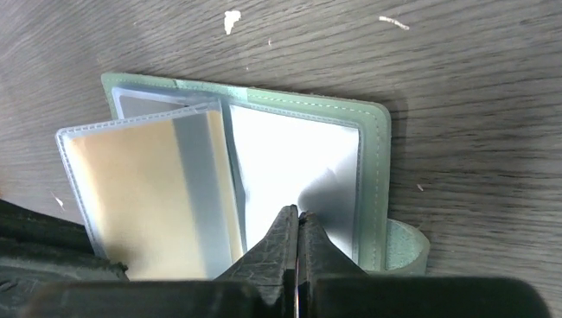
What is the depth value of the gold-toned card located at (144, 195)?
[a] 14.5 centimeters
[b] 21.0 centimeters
[a]
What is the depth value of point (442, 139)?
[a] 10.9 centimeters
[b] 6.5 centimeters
[a]
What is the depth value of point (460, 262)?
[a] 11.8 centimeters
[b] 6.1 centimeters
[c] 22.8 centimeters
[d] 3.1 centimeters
[a]
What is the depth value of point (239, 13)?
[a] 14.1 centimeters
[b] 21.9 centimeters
[a]
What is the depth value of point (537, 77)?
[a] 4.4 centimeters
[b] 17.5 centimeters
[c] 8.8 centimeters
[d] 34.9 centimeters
[c]
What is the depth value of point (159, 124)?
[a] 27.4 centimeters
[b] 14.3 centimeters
[b]
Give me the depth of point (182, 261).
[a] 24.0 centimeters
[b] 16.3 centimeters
[b]
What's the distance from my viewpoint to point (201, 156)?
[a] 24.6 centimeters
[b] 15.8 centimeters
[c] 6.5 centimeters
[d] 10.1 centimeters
[b]
